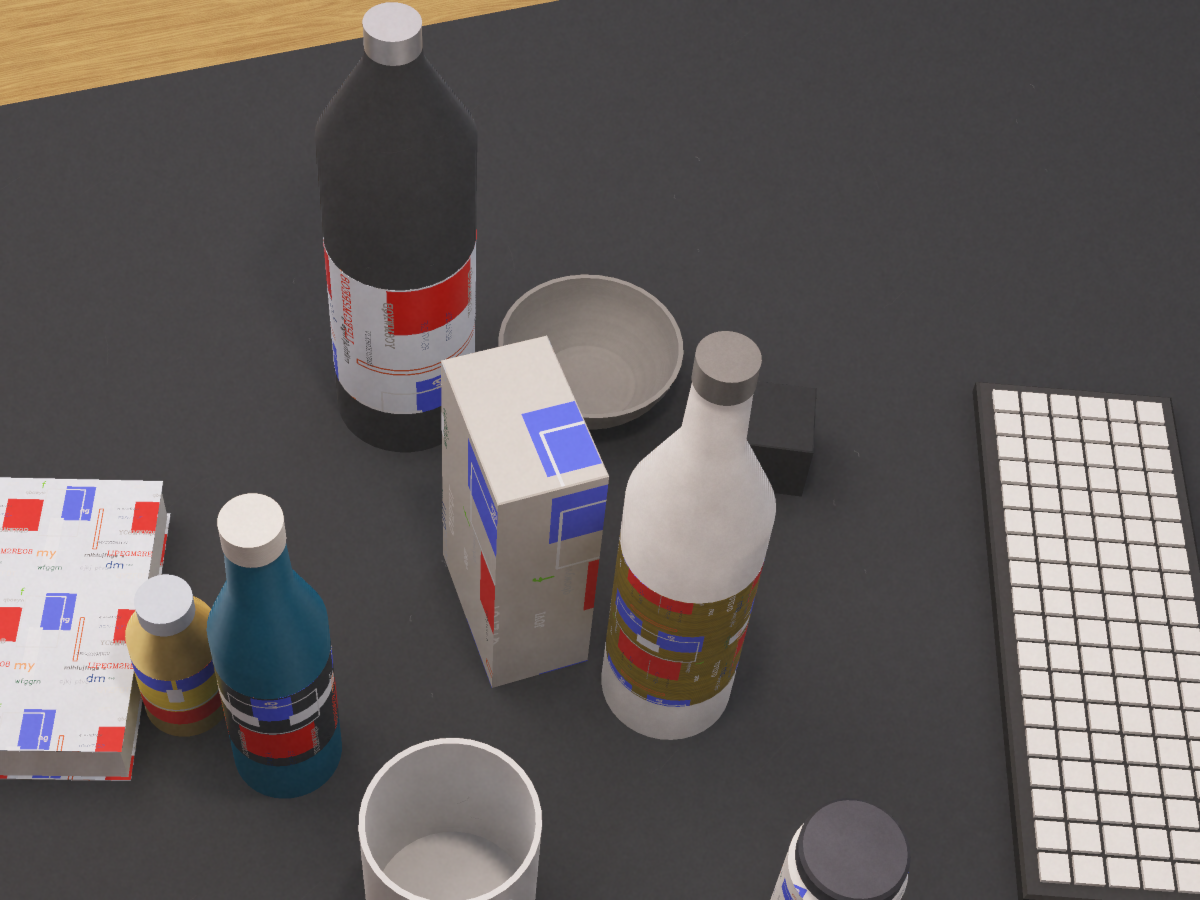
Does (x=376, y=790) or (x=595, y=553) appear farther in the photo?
(x=595, y=553)

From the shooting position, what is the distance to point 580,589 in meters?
0.989

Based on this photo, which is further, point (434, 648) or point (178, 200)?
point (178, 200)

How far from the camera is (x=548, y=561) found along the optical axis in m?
0.953

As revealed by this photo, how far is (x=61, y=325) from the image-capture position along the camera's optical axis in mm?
1183

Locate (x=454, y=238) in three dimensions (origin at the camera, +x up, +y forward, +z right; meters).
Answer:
(0.117, 1.002, -0.081)

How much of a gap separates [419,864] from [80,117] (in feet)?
2.058

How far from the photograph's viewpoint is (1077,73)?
4.570 feet

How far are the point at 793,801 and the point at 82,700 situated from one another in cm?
39.7

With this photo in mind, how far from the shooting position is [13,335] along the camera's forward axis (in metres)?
1.175

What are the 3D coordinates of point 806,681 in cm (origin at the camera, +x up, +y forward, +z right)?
(-13.6, 106.1, 12.1)

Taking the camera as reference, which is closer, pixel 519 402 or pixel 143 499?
pixel 519 402

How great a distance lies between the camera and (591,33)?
1.384m

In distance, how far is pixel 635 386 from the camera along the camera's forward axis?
46.33 inches

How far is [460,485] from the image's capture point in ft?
3.216

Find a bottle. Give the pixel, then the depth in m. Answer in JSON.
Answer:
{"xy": [690, 555], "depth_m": 0.881}

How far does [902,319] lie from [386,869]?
0.520 meters

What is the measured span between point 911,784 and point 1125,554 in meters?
0.210
